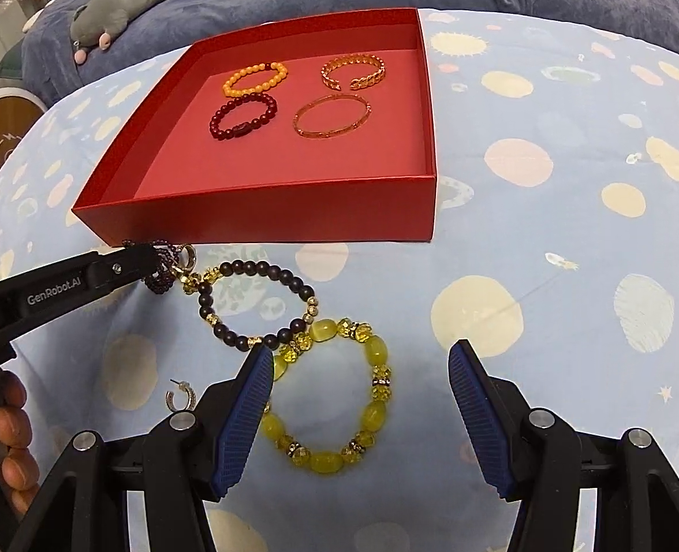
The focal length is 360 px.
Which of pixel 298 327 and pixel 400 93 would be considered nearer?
pixel 298 327

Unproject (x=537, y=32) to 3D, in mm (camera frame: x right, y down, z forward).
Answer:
(233, -291, 306)

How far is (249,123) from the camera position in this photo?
10.54 inches

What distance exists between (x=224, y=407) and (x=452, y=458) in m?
0.104

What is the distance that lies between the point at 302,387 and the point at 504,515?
111 millimetres

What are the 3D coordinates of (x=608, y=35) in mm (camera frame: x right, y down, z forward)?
(364, -328, 299)

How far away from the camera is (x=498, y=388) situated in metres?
0.086

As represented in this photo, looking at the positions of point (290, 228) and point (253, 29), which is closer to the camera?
point (290, 228)

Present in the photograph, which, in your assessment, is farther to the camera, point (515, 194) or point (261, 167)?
point (261, 167)

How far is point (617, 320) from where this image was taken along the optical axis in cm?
14.5

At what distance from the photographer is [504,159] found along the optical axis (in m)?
0.211

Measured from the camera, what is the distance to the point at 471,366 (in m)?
0.098

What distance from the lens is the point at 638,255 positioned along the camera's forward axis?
15.8cm

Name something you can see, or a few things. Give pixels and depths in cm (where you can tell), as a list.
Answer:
- yellow bead bracelet [331, 392]
- small gold hoop earring [181, 395]
- red tray [256, 214]: 18.3 cm
- bunched dark purple bead strand [160, 277]
- black-bead bracelet [256, 304]

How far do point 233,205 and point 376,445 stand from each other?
0.135 meters

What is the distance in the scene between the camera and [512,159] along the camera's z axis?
21.0cm

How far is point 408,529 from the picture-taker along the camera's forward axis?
12.3cm

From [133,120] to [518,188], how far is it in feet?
0.989
